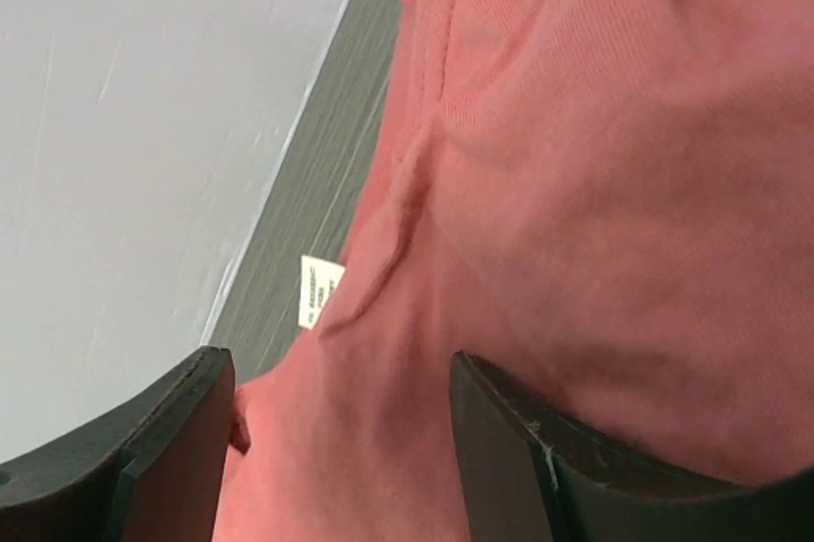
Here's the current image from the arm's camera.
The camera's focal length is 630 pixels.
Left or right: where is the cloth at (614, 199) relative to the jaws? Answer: Right, no doubt.
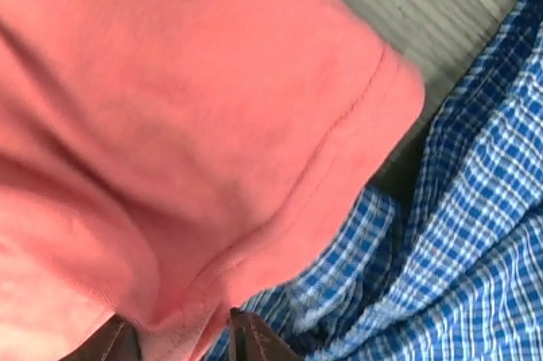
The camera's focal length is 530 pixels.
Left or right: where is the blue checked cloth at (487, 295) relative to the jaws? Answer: Right, no doubt.
